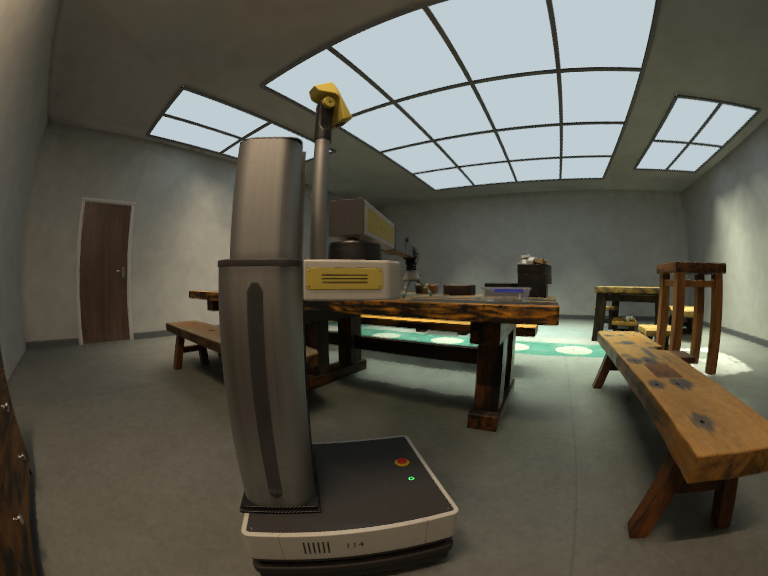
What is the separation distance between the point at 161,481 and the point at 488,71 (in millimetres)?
4082

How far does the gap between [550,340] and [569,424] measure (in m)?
2.819

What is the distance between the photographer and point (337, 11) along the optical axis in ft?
5.651

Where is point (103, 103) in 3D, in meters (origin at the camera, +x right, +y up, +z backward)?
(-3.501, 2.303, -2.049)

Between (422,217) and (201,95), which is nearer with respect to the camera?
(201,95)

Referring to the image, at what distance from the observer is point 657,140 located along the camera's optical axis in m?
2.859

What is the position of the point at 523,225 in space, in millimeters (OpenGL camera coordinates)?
(3419, 1532, -6728)

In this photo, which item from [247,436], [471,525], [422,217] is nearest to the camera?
[247,436]

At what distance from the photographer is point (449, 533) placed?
0.617 meters

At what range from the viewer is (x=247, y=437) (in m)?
0.591

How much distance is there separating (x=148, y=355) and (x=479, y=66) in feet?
15.897

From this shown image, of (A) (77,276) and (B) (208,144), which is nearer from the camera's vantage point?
(A) (77,276)

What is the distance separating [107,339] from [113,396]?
7.967ft

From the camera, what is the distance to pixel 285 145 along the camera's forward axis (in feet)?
2.046

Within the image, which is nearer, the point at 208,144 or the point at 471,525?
the point at 471,525

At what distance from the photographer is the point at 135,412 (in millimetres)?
1379

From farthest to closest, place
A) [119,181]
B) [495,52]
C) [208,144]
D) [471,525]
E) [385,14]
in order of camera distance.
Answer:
[208,144], [119,181], [495,52], [385,14], [471,525]

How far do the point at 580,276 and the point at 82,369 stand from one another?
874.4cm

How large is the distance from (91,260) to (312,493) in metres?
4.511

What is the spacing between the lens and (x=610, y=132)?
3.139 metres

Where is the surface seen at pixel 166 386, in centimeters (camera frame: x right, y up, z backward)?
(-177.9, -80.6, -192.1)

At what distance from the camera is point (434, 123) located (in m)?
3.773

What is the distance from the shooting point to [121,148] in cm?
293.5
